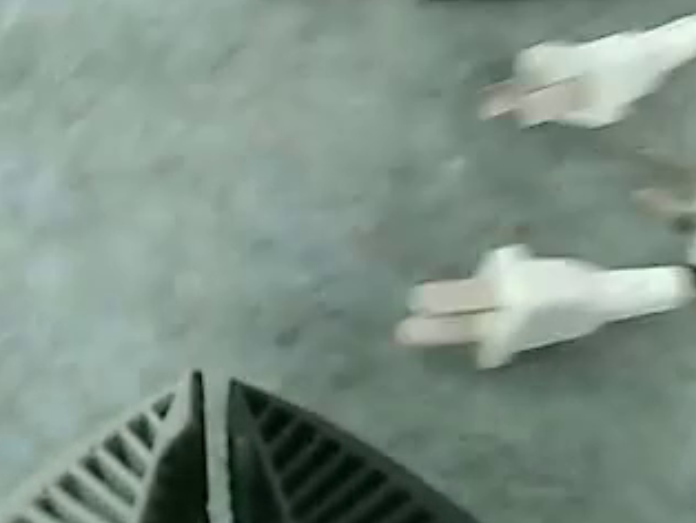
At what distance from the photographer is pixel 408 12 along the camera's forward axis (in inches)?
6.97

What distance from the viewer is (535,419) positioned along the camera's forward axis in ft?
0.57

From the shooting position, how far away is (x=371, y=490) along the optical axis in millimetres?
107

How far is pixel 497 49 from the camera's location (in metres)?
0.18

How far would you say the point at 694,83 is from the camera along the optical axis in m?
0.18

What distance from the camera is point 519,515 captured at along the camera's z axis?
0.17 meters

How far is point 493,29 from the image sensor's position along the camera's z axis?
0.18 metres
